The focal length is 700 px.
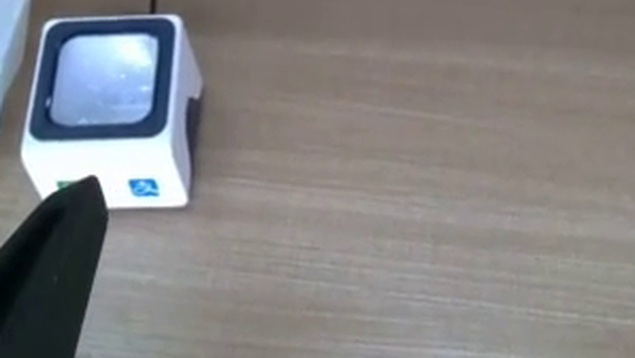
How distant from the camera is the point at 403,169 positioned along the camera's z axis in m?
0.477

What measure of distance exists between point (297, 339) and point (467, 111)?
20.9 cm

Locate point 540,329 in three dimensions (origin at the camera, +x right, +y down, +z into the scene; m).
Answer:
(0.134, 0.090, 0.411)

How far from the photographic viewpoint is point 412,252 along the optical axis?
442 millimetres

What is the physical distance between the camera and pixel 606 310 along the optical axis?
1.369 feet

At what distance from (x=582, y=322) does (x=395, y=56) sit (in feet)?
0.781

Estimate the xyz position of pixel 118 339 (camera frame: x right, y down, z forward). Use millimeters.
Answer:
(-119, 97, 413)

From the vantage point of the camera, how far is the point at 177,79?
0.447 meters

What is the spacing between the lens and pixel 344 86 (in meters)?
0.520

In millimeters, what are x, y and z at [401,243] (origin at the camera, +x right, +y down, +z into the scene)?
(54, 42, 445)

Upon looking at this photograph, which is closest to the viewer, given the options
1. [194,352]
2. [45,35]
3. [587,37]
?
[194,352]

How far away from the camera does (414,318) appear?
416mm

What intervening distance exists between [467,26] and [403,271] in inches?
8.62

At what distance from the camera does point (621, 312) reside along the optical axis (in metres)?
0.416

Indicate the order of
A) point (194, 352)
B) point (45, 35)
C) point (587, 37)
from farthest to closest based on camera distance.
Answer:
point (587, 37)
point (45, 35)
point (194, 352)

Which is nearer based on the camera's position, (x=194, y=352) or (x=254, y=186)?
(x=194, y=352)

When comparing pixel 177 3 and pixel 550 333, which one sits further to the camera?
pixel 177 3

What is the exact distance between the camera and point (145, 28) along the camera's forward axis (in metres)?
0.461

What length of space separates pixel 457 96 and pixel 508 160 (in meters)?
0.064

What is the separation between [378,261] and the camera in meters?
0.438

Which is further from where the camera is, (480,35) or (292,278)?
(480,35)

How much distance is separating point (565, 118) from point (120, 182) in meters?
0.309

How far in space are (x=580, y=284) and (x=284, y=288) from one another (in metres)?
0.183
